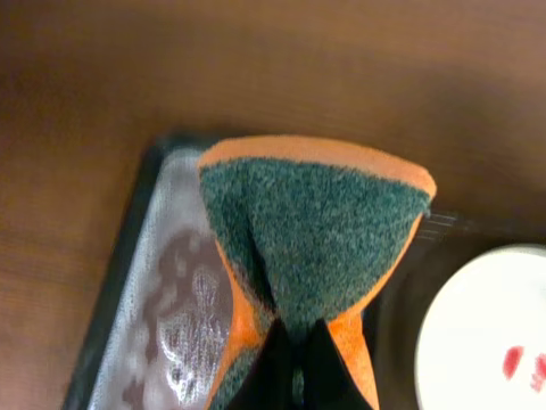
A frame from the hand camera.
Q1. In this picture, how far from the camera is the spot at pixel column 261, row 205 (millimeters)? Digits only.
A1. 97

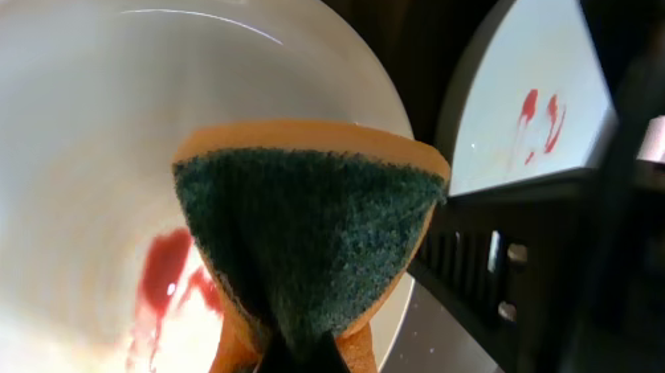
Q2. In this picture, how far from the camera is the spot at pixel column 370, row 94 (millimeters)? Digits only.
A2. 167

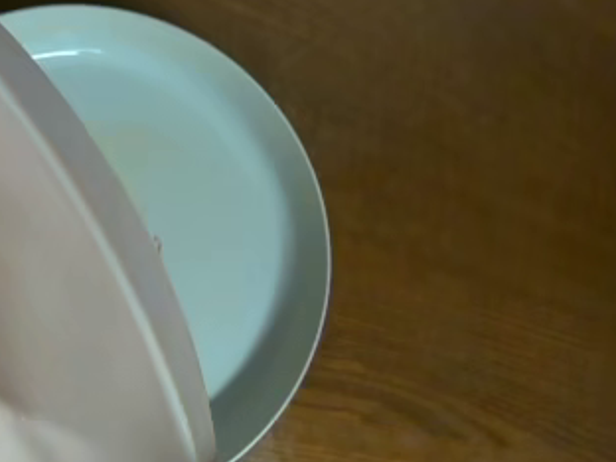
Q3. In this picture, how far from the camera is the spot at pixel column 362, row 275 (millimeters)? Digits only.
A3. 334

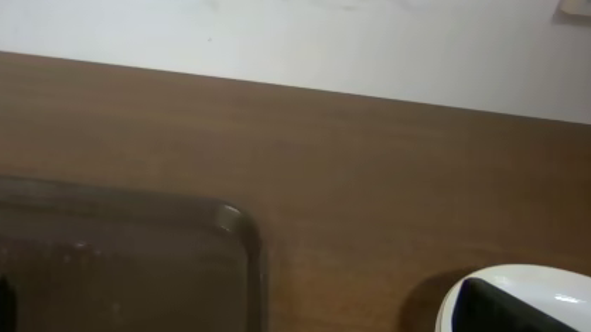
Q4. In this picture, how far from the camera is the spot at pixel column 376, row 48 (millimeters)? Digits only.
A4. 608

